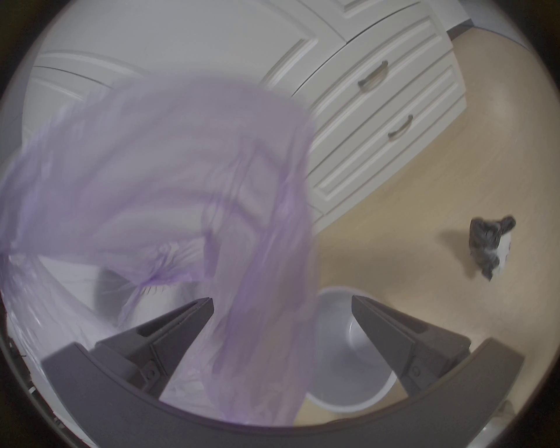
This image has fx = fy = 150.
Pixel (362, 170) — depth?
around 44.5 centimetres
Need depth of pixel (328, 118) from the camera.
around 32.3 centimetres
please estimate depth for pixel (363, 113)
around 30.9 centimetres
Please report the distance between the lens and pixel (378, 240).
around 44.4 centimetres
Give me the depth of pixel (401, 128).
around 33.4 centimetres
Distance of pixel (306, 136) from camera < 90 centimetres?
yes
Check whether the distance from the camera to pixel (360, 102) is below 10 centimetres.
no
